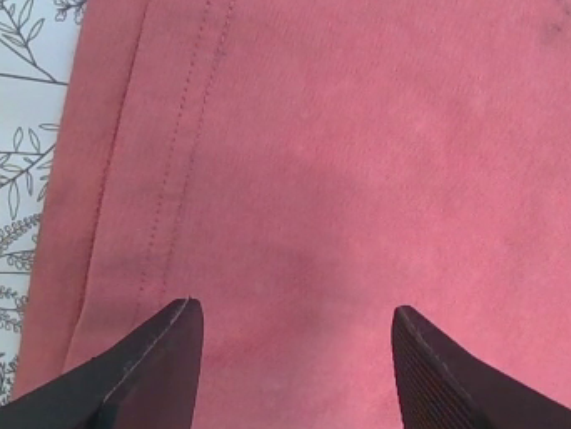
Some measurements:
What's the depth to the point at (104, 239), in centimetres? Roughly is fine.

Maybe 18 centimetres.

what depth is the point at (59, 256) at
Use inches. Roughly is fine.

Close to 7 inches.

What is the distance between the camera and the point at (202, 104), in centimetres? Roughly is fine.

Around 17 centimetres.

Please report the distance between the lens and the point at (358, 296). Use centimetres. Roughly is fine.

Approximately 19 centimetres.

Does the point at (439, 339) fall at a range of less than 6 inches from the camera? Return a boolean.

true

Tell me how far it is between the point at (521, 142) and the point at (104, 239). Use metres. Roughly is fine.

Looks like 0.12 metres.

